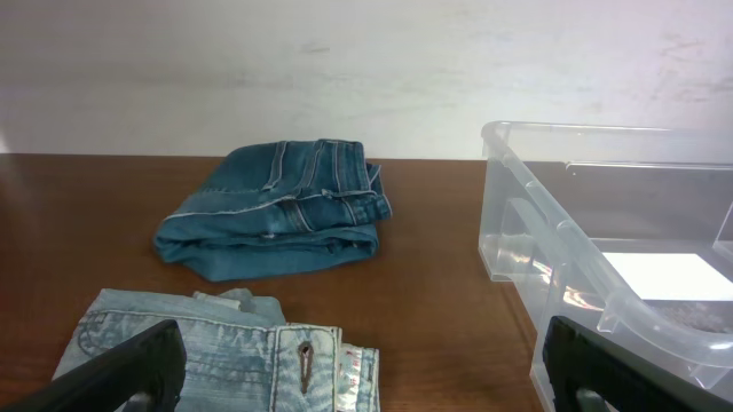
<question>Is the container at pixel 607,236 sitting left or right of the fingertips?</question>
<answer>Right.</answer>
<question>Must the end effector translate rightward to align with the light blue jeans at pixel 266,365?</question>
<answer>No.</answer>
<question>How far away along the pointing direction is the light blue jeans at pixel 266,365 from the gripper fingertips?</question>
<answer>0.093 metres.</answer>
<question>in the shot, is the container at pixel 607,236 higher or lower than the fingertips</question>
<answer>Higher.</answer>
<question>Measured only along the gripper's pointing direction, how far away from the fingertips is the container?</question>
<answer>0.300 metres.</answer>
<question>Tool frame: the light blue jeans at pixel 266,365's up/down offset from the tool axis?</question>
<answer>Down by 0.119 metres.</answer>
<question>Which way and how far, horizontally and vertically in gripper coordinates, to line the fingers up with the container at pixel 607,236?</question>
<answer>Right by 0.279 metres / down by 0.147 metres.</answer>
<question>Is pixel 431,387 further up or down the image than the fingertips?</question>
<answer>Down.</answer>
